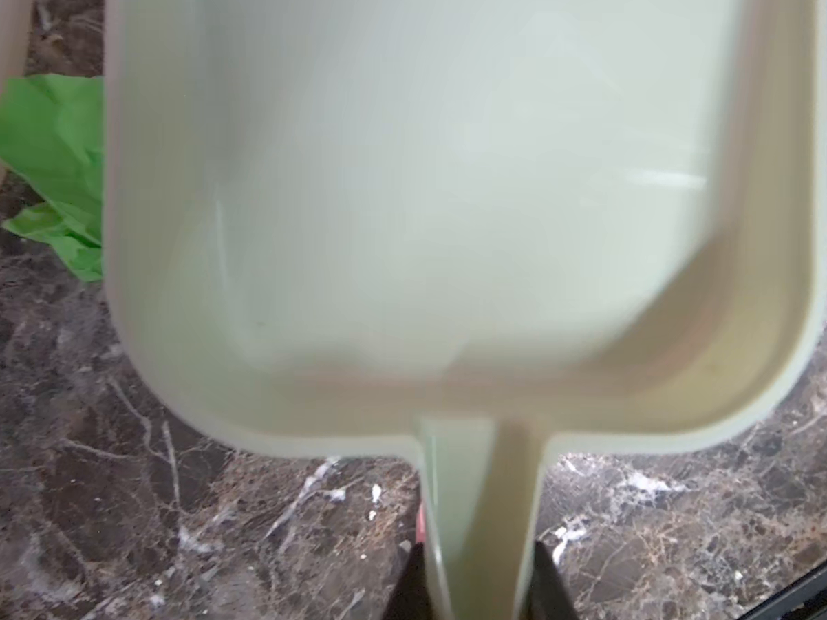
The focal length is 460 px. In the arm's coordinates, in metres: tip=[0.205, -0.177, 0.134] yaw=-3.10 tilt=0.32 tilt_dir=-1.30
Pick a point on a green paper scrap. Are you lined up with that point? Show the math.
Green paper scrap: at (40, 131)
Spot straight below the gripper: (474, 570)
Offset right in the image ≈ -0.182 m
Offset up in the image ≈ 0.101 m
Image right, in the arm's axes = (cos(yaw), sin(yaw)) = (cos(-3.10), sin(-3.10)) = (-0.999, -0.042)
Image up, in the arm's axes = (-sin(yaw), cos(yaw)) = (0.042, -0.999)
Move = offset right × image right + offset up × image up = -0.182 × (-0.999, -0.042) + 0.101 × (0.042, -0.999) = (0.186, -0.093) m
Goal = tip + move = (0.205, -0.177) + (0.186, -0.093) = (0.391, -0.270) m
Distance to move = √(0.186² + (-0.093)²) = 0.208 m
Lined up (within 0.02 m)? 0.208 ≥ 0.02, so no
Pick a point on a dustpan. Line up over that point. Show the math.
Dustpan: at (471, 131)
Spot straight below the gripper: (474, 570)
Offset right in the image ≈ -0.002 m
Offset up in the image ≈ 0.083 m
Image right, in the arm's axes = (cos(yaw), sin(yaw)) = (cos(-3.10), sin(-3.10)) = (-0.999, -0.042)
Image up, in the arm's axes = (-sin(yaw), cos(yaw)) = (0.042, -0.999)
Move = offset right × image right + offset up × image up = -0.002 × (-0.999, -0.042) + 0.083 × (0.042, -0.999) = (0.005, -0.083) m
Goal = tip + move = (0.205, -0.177) + (0.005, -0.083) = (0.210, -0.260) m
Distance to move = √(0.005² + (-0.083)²) = 0.083 m
Lined up before moving (within 0.02 m)? 0.083 ≥ 0.02, so no
